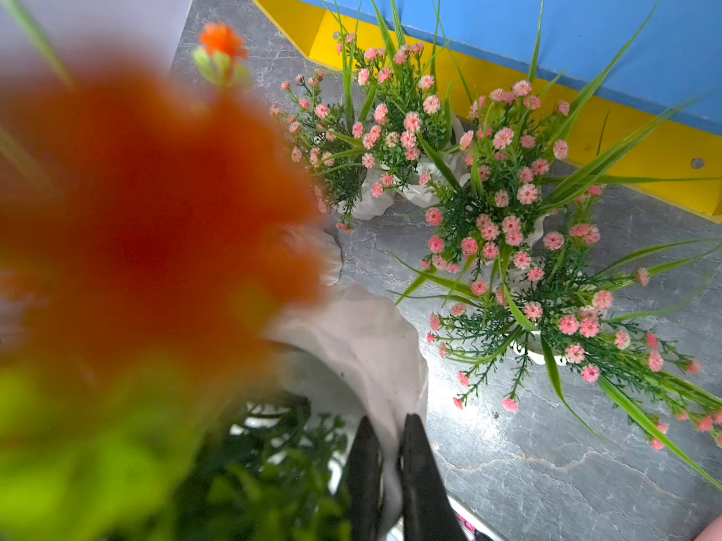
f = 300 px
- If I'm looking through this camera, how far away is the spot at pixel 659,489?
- The camera sees the spot at pixel 659,489 at a depth of 27.4 centimeters.
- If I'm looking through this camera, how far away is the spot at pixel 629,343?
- The camera sees the spot at pixel 629,343 at a depth of 16.8 centimeters.
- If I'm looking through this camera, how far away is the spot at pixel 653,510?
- The camera sees the spot at pixel 653,510 at a depth of 27.7 centimeters.
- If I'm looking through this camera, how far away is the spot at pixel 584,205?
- The camera sees the spot at pixel 584,205 at a depth of 17.9 centimeters.
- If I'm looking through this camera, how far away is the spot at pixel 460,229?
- The camera sees the spot at pixel 460,229 at a depth of 19.5 centimeters.
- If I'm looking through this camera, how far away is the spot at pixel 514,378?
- The camera sees the spot at pixel 514,378 at a depth of 32.5 centimeters.
